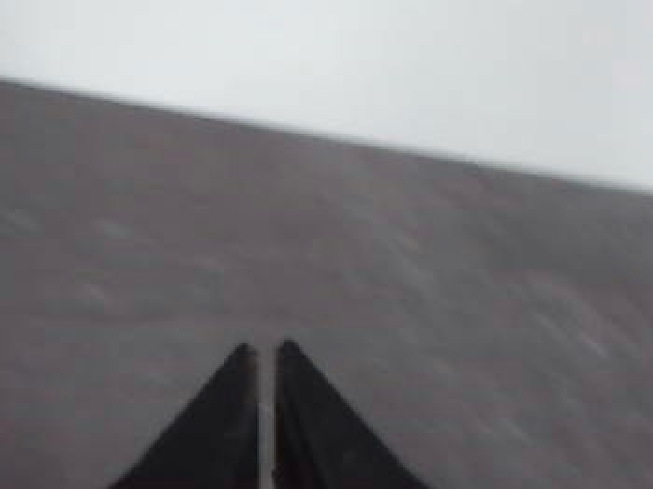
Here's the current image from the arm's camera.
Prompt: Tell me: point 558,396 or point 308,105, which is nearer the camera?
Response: point 558,396

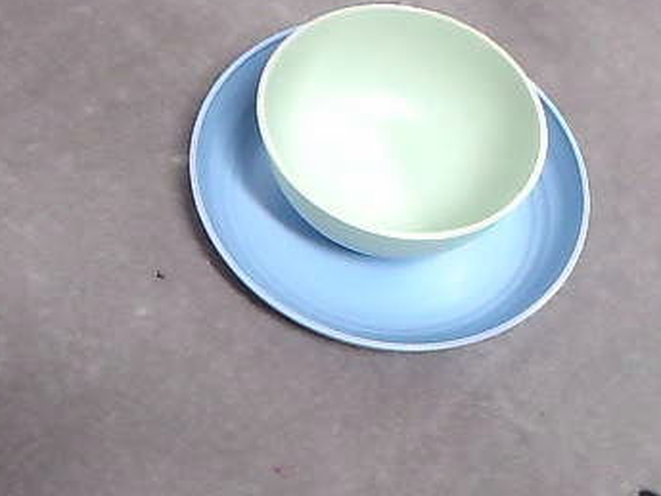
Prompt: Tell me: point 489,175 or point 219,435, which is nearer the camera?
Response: point 219,435

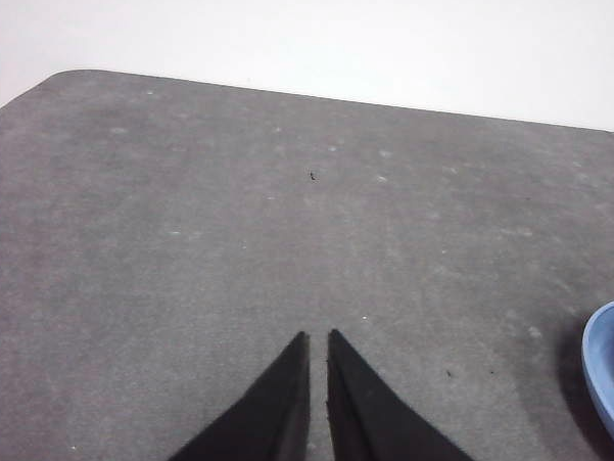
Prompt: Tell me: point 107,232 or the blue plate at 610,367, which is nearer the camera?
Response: the blue plate at 610,367

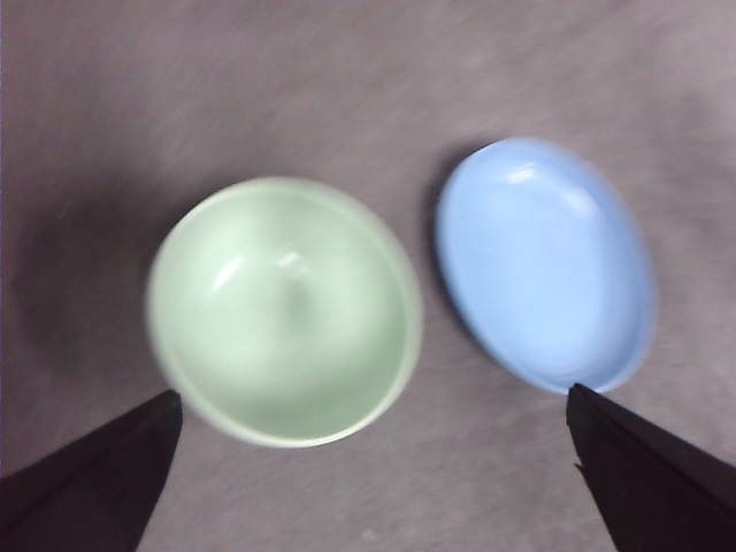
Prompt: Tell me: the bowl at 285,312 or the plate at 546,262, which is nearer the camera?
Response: the bowl

